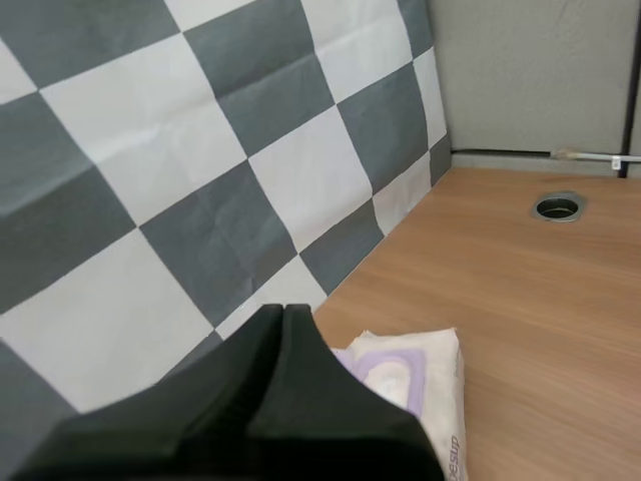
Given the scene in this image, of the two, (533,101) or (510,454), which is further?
(533,101)

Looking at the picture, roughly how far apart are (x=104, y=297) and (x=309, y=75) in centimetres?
36.7

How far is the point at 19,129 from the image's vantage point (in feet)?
1.11

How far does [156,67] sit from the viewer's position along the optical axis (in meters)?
0.41

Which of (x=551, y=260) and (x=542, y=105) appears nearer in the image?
(x=551, y=260)

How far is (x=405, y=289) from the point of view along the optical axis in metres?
0.55

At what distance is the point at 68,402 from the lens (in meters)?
0.39

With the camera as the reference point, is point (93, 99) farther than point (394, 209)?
No

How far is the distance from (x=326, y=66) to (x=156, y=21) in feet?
0.71

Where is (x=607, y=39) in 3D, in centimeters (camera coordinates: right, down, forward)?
(37.7, -26.9, 52.0)

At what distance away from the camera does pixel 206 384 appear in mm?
73

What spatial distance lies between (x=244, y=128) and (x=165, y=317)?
9.60 inches

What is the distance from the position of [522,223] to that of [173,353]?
1.682ft

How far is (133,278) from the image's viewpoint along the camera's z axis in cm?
42.4

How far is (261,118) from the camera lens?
0.49m

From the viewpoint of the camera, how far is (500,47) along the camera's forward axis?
599 mm

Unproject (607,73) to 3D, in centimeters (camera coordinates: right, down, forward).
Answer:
(39.3, -23.2, 54.1)

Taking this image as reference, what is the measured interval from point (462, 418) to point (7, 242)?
0.43 metres

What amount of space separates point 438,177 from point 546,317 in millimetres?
374

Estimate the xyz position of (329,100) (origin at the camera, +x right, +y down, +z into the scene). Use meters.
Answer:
(0.002, -0.193, 0.542)

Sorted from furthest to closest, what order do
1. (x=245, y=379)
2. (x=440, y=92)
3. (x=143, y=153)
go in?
(x=440, y=92) → (x=143, y=153) → (x=245, y=379)

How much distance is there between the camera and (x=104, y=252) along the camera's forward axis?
0.40 meters

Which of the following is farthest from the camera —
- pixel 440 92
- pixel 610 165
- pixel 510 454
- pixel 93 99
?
pixel 440 92
